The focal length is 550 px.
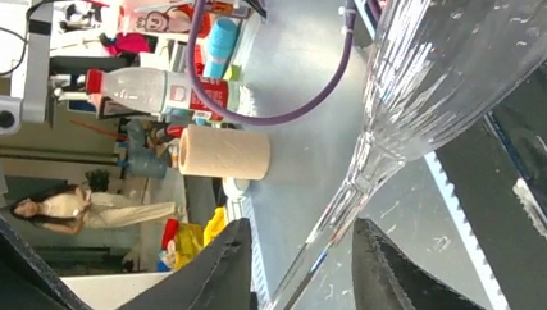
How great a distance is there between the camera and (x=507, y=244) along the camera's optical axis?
0.322 meters

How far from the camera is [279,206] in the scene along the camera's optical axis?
0.680m

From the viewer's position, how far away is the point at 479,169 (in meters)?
0.351

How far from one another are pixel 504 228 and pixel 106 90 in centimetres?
59.9

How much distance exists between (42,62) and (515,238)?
677 mm

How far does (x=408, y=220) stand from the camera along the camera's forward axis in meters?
0.423

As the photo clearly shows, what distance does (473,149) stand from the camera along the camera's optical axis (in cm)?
35.9

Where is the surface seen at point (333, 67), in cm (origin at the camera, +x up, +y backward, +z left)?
(9.1, -57.5, -6.4)

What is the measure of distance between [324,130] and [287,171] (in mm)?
104

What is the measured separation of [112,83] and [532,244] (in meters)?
0.620

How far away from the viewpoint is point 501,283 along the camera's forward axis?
0.324m

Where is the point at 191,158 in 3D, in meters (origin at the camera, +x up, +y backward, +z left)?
(-0.004, -0.688, 0.099)

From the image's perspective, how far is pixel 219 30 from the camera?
0.928 metres

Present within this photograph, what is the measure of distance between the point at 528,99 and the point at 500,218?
74 mm

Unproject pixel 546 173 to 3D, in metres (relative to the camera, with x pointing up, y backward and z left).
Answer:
(-0.010, -0.302, -0.154)

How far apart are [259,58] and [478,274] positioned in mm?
541

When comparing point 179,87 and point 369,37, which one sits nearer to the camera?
point 369,37

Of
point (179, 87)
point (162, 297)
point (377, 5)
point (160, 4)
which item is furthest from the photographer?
point (160, 4)

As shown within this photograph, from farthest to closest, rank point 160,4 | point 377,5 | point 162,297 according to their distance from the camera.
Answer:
point 160,4 > point 377,5 > point 162,297

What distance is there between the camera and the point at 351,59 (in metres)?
0.541

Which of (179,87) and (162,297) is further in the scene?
(179,87)

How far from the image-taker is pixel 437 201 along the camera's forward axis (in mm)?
390
